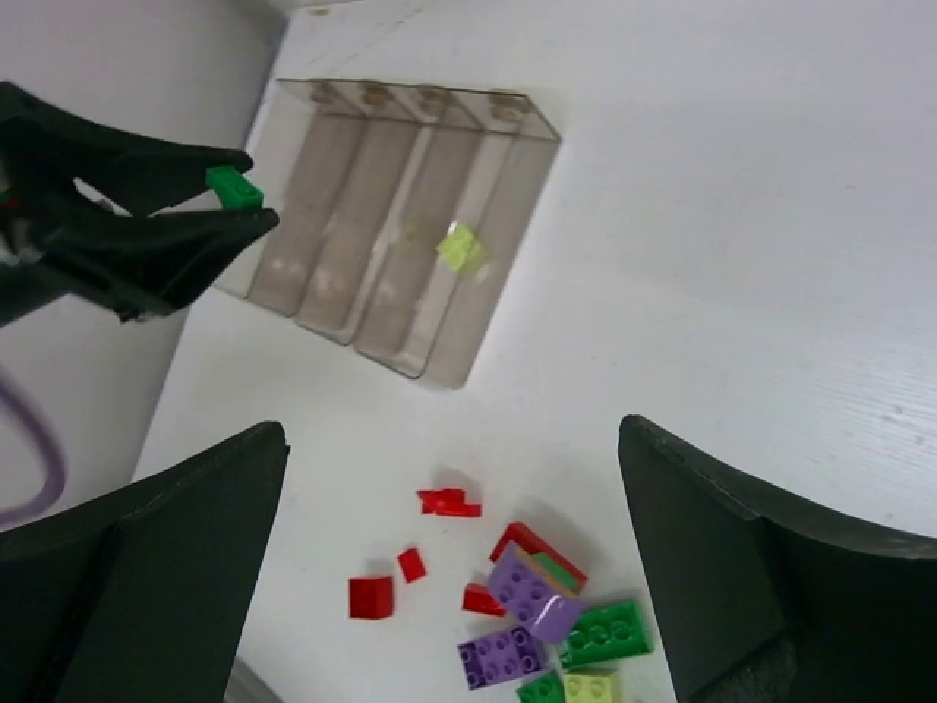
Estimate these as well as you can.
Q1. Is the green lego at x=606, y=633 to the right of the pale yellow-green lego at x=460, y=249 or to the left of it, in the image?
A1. right

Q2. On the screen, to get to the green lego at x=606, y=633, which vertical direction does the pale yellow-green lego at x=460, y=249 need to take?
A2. down

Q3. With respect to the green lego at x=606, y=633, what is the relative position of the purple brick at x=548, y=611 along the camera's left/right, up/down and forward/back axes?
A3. 4.1cm to the left, 2.4cm up and 2.1cm back

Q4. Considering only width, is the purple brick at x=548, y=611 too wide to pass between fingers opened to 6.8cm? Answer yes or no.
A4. no

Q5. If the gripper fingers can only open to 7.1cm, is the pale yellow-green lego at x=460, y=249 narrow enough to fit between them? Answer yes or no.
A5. yes

